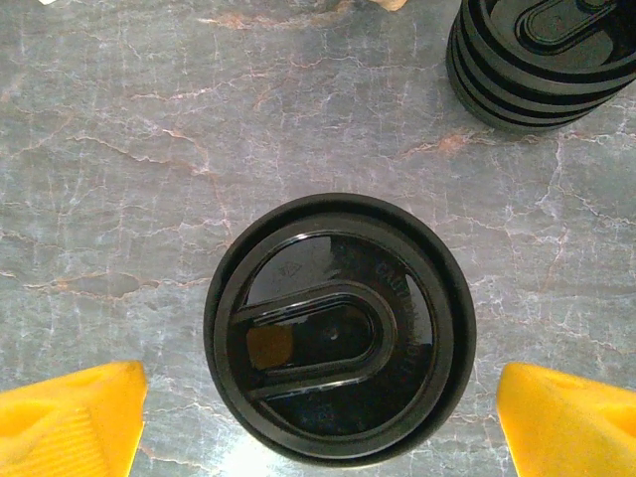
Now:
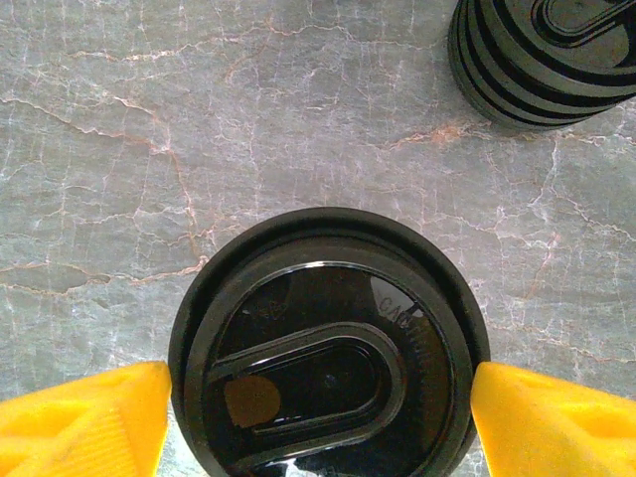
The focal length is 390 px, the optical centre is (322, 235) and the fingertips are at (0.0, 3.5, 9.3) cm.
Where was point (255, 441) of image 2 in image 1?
[269, 379]
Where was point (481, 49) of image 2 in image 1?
[470, 63]
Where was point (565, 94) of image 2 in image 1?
[554, 95]
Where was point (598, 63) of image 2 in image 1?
[582, 64]
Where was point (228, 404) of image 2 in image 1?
[248, 348]
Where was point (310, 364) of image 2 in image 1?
[315, 317]
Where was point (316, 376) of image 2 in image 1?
[322, 329]
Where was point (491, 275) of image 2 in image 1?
[504, 271]
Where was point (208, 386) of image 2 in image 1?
[233, 325]
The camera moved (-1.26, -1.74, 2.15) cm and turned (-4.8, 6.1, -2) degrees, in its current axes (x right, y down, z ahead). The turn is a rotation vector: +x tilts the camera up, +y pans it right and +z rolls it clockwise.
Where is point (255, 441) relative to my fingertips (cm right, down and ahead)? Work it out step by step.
In image 1: (269, 379)
Lens distortion: small
Without the rotation = (269, 379) rotated by (4.8, -6.1, 2) degrees = (223, 343)
Disparity in y = 343 − 441 = -98 px
Pixels from centre = 343 − 235 = 108 px
Depth = (focal length × move down − pixels from centre × move ahead) ÷ disparity = (390 × (-1.74) − 108 × 2.15) ÷ (-98) = (-678.6 − 232.2) ÷ (-98) = -910.8 ÷ (-98) = 9.3 cm
Right of the camera = (x − centre x) × depth ÷ focal length = (255 − 322) × 9.3 ÷ 390 = -1.6 cm
Down from the camera = (y − centre y) × depth ÷ focal length = (441 − 235) × 9.3 ÷ 390 = 4.9 cm
From the fingertips = (right, down, depth) − fingertips = (-1.6, 4.9, 9.3) − (0.0, 3.5, 9.3) = (-1.6, 1.4, 0.0) cm
Would closing now pinch that exact spot? maybe
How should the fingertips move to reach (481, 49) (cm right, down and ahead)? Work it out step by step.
In image 1: (470, 63)
Lens distortion: small
Without the rotation = (470, 63) rotated by (4.8, -6.1, 2) degrees = (435, 34)
Disparity in x = 435 − 481 = -46 px
Pixels from centre = 435 − 322 = 113 px
Depth = (focal length × move right − pixels from centre × move ahead) ÷ disparity = (390 × (-1.26) − 113 × 2.15) ÷ (-46) = (-491.4 − 242.95) ÷ (-46) = -734.35 ÷ (-46) = 16.0 cm
Right of the camera = (x − centre x) × depth ÷ focal length = (481 − 322) × 16.0 ÷ 390 = 6.5 cm
Down from the camera = (y − centre y) × depth ÷ focal length = (49 − 235) × 16.0 ÷ 390 = -7.6 cm
From the fingertips = (right, down, depth) − fingertips = (6.5, -7.6, 16.0) − (0.0, 3.5, 9.3) = (6.5, -11.1, 6.7) cm
Would closing now pinch that exact spot? no
